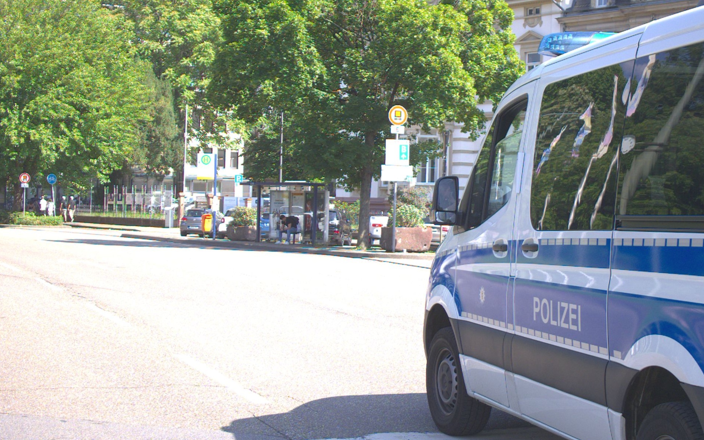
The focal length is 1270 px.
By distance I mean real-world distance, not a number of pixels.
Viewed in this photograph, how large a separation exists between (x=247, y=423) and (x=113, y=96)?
7050 cm

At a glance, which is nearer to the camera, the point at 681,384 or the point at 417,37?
the point at 681,384

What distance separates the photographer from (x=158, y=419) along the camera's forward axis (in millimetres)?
8899

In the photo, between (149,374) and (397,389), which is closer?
(397,389)

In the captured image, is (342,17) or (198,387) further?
(342,17)

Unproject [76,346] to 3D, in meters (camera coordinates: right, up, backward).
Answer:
(-2.84, -1.29, -13.08)

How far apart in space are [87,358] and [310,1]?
28.3 m

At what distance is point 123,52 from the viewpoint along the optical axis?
79.2 meters

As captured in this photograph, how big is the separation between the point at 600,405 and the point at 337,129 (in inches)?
1491

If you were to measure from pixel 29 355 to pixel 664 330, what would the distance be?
8433 mm

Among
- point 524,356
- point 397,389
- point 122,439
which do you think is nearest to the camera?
point 524,356

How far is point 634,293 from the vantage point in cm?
551

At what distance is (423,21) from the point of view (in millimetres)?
38111

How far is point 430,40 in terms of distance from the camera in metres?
37.7

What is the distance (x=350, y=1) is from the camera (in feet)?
130

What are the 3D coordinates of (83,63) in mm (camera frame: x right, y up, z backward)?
(-16365, 9446, -77422)

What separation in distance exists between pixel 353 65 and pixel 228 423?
116 ft

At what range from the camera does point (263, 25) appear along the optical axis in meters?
38.7

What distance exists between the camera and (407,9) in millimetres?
38227

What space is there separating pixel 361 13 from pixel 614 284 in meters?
37.4

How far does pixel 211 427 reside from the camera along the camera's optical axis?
8.68 metres

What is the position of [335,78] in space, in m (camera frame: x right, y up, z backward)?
(-0.52, 4.52, -40.80)

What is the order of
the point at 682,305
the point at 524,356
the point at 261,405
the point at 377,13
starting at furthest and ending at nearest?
the point at 377,13, the point at 261,405, the point at 524,356, the point at 682,305
